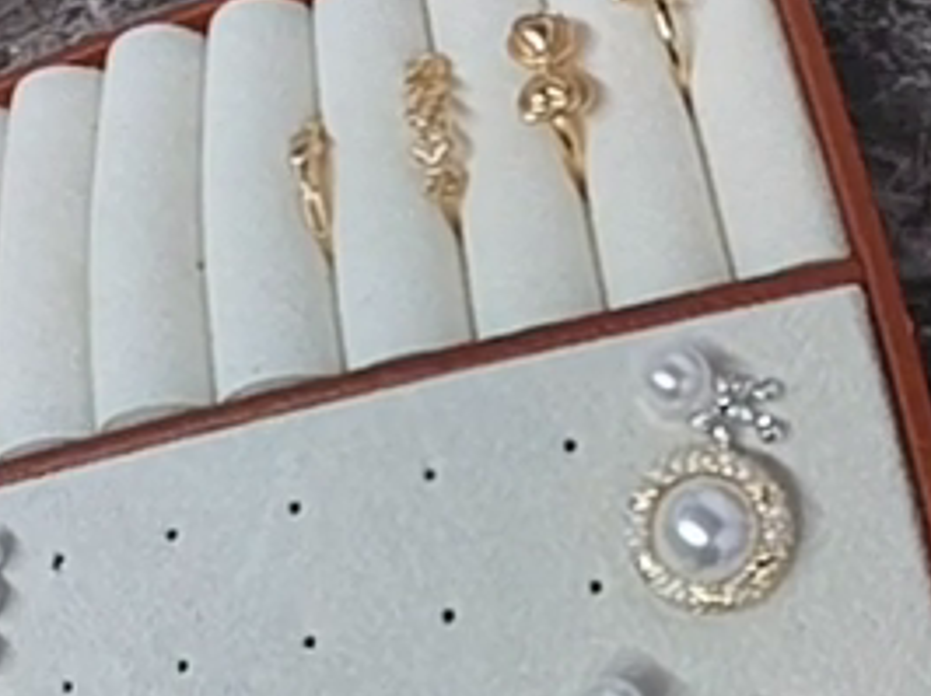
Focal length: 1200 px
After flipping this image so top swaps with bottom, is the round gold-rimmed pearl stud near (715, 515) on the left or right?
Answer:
right
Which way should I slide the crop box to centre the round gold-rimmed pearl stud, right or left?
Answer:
right
